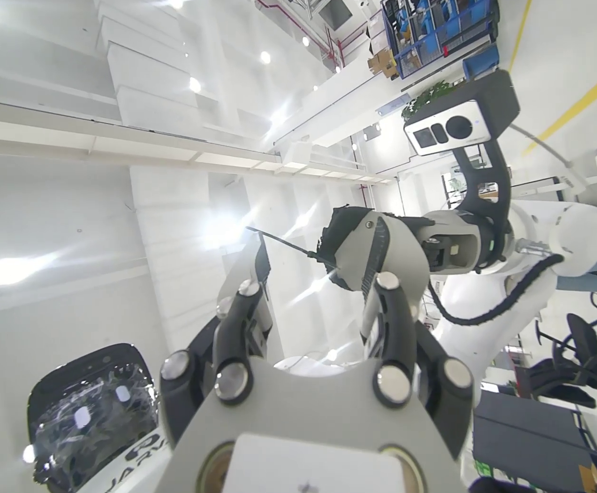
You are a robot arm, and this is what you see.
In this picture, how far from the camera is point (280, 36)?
5.27 meters

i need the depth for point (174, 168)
4.46 meters

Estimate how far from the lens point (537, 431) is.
2.79 meters

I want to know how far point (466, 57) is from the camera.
3.31 meters

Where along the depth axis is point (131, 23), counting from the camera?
3.48 meters

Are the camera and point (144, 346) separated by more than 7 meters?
no

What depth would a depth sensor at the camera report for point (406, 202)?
6.62 meters

